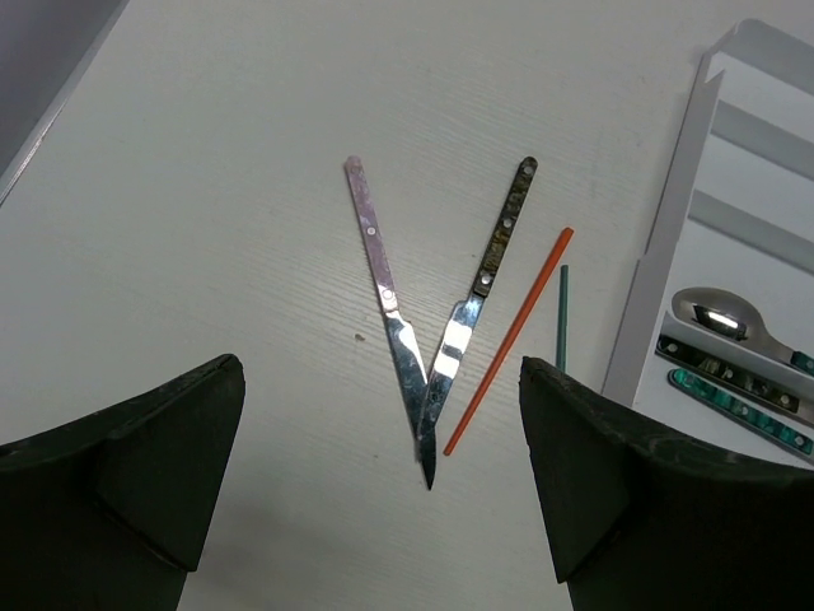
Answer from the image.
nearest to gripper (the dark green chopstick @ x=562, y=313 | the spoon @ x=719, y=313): the dark green chopstick
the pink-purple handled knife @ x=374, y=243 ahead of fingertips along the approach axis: 17.6 cm
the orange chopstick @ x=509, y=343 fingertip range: 22.2 cm
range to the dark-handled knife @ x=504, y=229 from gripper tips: 24.2 cm
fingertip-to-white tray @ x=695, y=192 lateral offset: right 22.6 cm
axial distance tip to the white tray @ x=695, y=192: 22.2 cm
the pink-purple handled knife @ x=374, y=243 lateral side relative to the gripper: left
